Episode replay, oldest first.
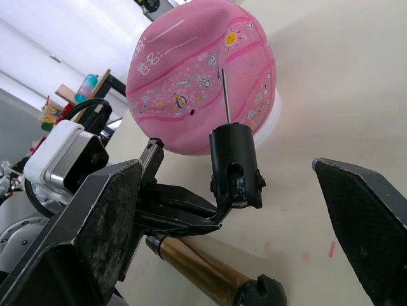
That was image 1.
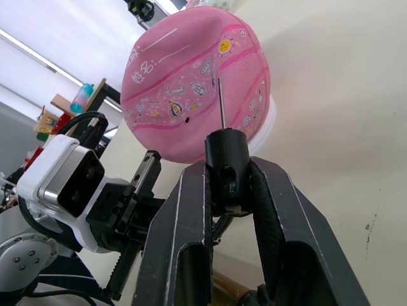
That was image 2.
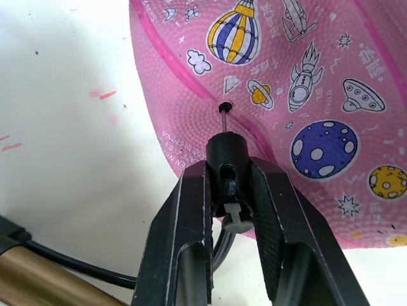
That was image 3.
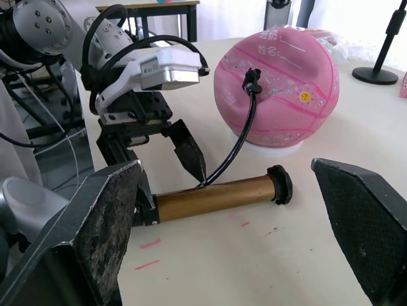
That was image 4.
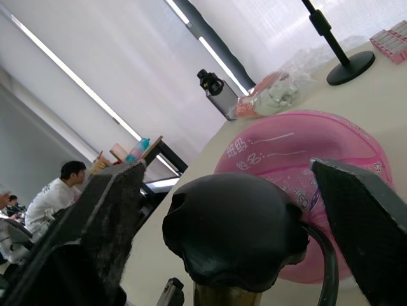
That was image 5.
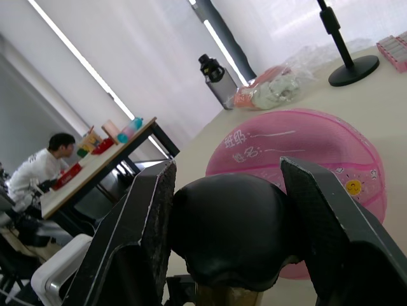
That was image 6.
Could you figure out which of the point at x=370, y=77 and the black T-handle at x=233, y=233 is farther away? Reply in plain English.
The more distant is the point at x=370, y=77.
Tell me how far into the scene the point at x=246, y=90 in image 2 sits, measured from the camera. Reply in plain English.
I'd estimate 0.217 meters.
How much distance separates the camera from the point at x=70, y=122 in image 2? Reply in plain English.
0.207 meters or so.
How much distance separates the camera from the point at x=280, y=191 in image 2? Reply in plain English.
Looks like 0.071 meters.
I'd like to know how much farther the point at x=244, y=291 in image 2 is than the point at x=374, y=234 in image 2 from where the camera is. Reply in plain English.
by 0.036 meters
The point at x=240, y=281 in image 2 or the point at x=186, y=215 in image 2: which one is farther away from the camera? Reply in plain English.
That would be the point at x=240, y=281 in image 2.
